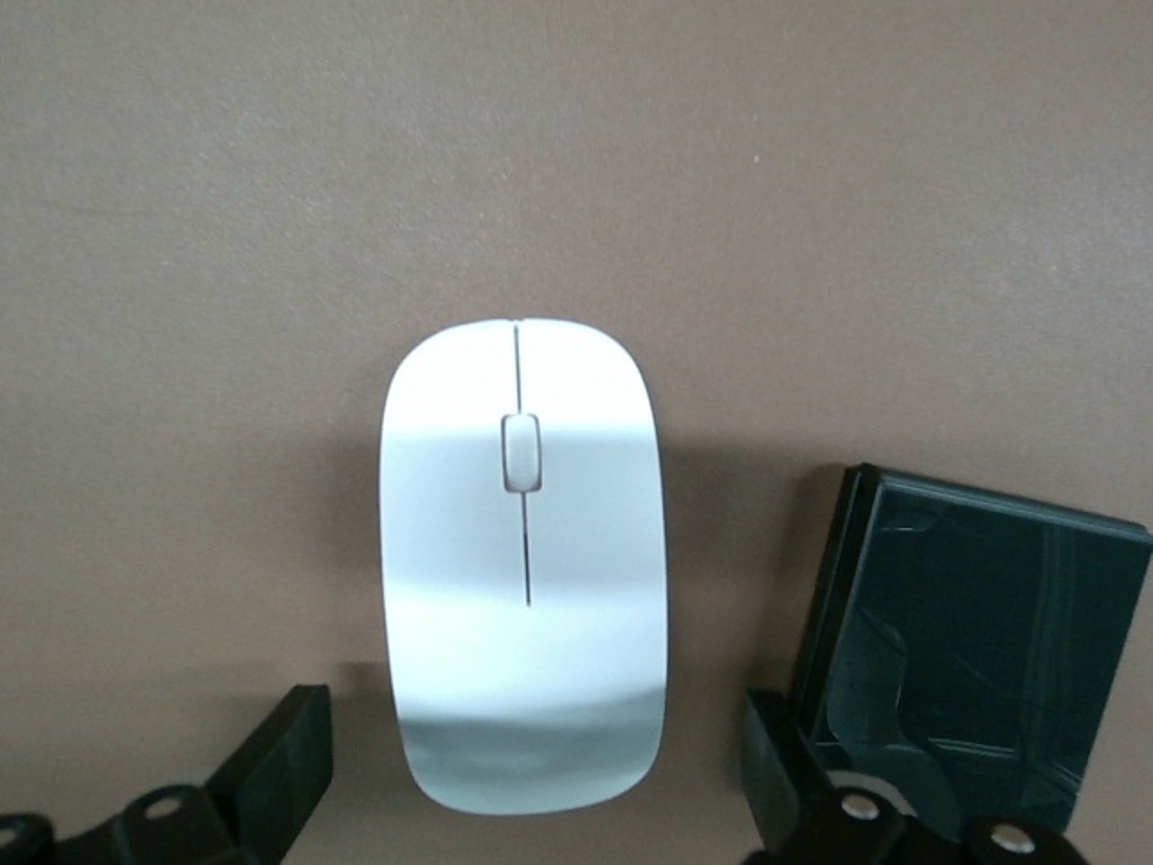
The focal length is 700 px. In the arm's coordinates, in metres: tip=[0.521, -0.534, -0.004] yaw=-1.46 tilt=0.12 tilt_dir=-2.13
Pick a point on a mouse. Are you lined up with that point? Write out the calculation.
Mouse: pixel (523, 503)
Spot straight below the gripper: (538, 704)
Gap right in the image ≈ -0.001 m
Gap up in the image ≈ 0.051 m
Image right, in the arm's axes = (cos(yaw), sin(yaw)) = (cos(-1.46), sin(-1.46)) = (0.111, -0.994)
Image up, in the arm's axes = (-sin(yaw), cos(yaw)) = (0.994, 0.111)
Move = gap right × image right + gap up × image up = -0.001 × (0.111, -0.994) + 0.051 × (0.994, 0.111) = (0.051, 0.007) m
Goal = tip + move = (0.521, -0.534) + (0.051, 0.007) = (0.572, -0.527) m
Length of the move = √(0.051² + 0.007²) = 0.051 m
Lined up (within 0.02 m)? 0.051 ≥ 0.02, so no
